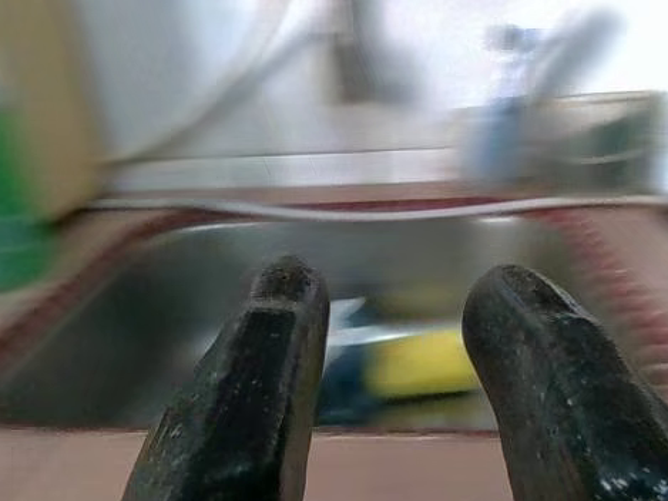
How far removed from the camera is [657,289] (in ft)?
1.196

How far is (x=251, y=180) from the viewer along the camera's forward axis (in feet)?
2.129

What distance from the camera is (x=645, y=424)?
0.058 metres

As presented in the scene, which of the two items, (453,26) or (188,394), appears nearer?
(188,394)

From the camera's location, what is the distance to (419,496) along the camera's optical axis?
22.5 cm

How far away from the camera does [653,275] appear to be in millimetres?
382

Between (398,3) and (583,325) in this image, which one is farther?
(398,3)

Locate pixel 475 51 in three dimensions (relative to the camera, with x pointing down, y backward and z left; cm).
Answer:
(-20.0, -56.8, -14.2)

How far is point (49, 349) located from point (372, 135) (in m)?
0.372

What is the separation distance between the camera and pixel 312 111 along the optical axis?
61.0 cm

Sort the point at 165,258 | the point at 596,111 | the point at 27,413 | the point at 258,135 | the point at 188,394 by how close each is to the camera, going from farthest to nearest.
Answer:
1. the point at 258,135
2. the point at 165,258
3. the point at 596,111
4. the point at 27,413
5. the point at 188,394

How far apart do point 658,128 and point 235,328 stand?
0.549 m

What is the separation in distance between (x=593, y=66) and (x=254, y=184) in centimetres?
37.7

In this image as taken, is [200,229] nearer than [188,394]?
No

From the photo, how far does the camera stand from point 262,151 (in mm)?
635

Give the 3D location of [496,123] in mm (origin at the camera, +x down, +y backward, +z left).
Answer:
(-120, -532, -153)

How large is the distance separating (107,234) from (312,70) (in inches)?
10.21

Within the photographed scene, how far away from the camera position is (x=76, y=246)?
51.5 centimetres

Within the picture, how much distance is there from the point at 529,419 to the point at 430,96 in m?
0.556

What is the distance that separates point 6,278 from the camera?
16.96 inches

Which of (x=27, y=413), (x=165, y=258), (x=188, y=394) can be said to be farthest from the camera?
(x=165, y=258)

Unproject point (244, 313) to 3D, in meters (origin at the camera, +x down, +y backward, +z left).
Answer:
(0.008, -0.078, 0.012)

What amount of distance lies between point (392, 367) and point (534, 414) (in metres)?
0.478
